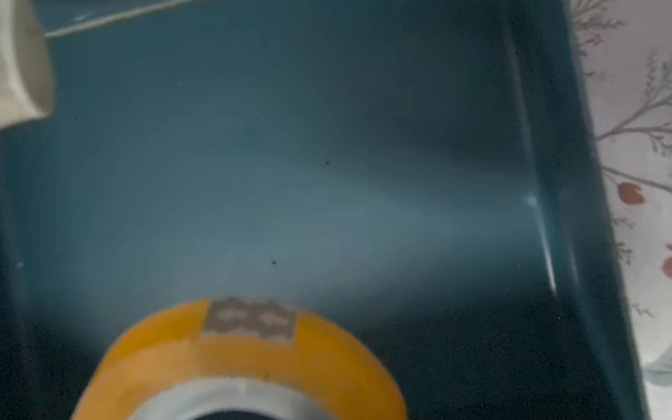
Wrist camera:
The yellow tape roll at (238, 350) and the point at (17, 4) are 2.2 inches apart.
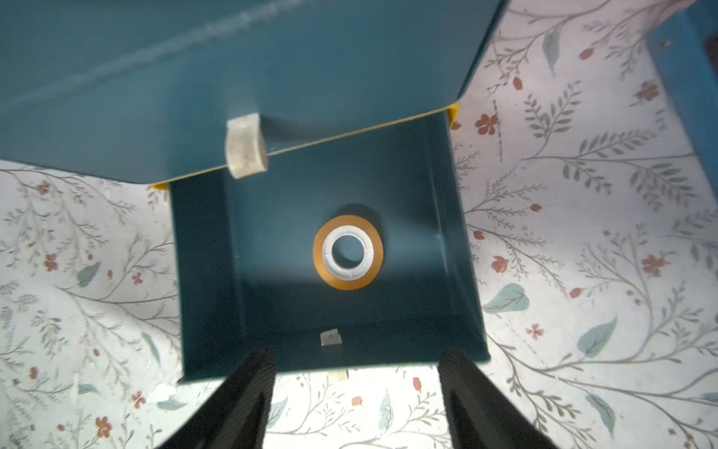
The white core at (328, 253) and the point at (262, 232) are 2.5 inches apart.
